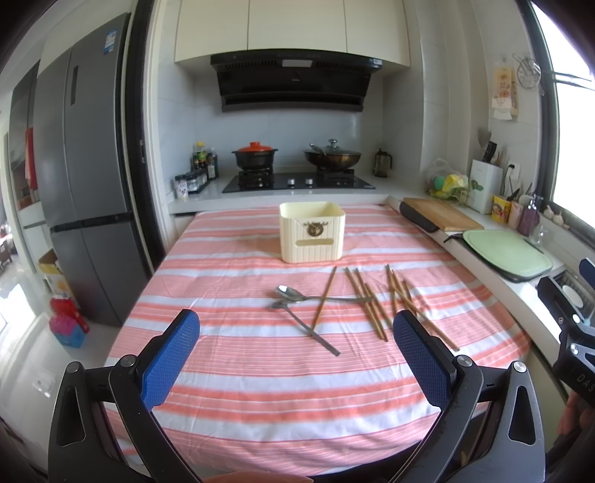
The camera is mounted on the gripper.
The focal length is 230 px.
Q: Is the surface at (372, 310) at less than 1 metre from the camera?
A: yes
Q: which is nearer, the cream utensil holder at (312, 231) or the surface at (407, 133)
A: cream utensil holder at (312, 231)
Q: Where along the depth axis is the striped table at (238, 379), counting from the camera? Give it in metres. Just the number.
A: 0.297
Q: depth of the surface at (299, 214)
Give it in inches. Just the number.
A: 26.0
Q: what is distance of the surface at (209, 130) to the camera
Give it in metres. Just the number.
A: 1.285
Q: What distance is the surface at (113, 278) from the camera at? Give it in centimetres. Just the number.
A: 99.8
